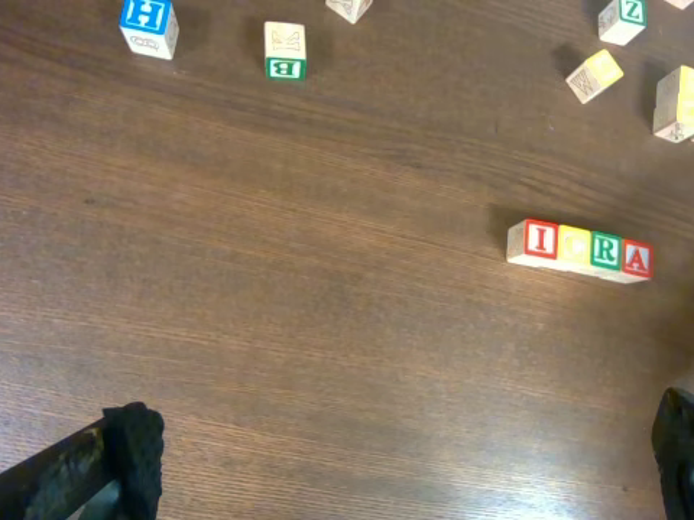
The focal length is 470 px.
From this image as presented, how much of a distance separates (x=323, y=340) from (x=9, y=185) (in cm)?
24.1

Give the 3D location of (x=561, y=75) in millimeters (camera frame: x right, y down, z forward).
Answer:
(207, -178, 433)

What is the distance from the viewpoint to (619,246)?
373 mm

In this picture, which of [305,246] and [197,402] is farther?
[305,246]

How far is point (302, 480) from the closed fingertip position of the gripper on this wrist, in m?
0.271

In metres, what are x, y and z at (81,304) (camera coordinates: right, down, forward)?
(-0.179, 0.030, 0.336)

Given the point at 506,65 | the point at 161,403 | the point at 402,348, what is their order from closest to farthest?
1. the point at 161,403
2. the point at 402,348
3. the point at 506,65

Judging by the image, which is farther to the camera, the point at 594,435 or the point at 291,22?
the point at 291,22

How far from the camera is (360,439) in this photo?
13.57 inches

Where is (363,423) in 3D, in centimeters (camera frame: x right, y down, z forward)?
(1.3, 12.1, 34.7)

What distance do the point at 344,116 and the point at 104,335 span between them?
0.794 feet

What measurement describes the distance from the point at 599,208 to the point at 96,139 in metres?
0.418

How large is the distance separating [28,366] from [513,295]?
13.91 inches

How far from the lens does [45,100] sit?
0.359m

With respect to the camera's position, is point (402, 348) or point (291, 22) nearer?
point (402, 348)

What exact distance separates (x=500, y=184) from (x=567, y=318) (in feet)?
0.425

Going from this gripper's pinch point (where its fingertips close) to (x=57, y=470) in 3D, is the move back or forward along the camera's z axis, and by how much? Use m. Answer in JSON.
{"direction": "back", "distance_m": 0.021}

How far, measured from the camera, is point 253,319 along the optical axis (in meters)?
0.350

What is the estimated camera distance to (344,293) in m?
0.363

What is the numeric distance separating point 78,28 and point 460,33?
0.312 metres

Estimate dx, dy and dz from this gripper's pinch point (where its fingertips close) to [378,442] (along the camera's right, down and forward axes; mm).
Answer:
(15, 101, 251)

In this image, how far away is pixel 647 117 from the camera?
440 millimetres

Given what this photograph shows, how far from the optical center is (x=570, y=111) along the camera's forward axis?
426 mm

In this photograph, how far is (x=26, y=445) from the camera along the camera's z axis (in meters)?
0.316

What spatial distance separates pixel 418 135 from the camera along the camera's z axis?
39.8 centimetres

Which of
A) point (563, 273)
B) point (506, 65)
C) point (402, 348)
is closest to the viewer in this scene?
point (402, 348)

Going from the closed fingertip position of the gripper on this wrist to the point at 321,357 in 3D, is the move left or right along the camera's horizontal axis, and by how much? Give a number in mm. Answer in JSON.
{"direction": "left", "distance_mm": 27}
